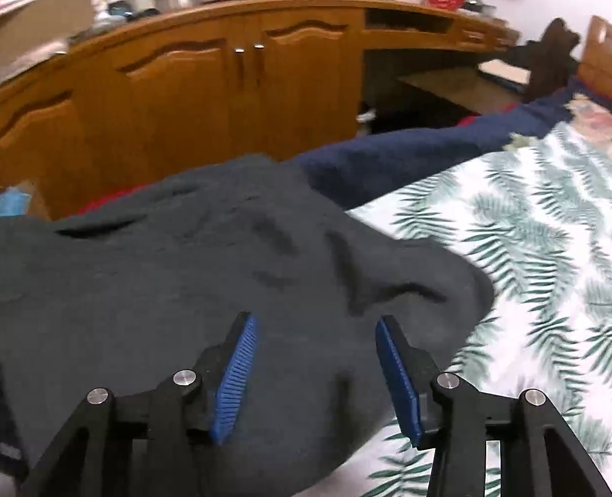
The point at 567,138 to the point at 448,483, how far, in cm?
Around 87.5 centimetres, point to point.
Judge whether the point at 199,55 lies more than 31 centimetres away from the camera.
yep
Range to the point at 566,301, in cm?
The point at 566,301 sits about 23.7 centimetres away.
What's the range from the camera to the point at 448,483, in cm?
Depth: 4.1 centimetres.
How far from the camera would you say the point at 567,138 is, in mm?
About 536 millimetres.
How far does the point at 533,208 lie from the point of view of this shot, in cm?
It's roughly 34.3 centimetres from the lens.
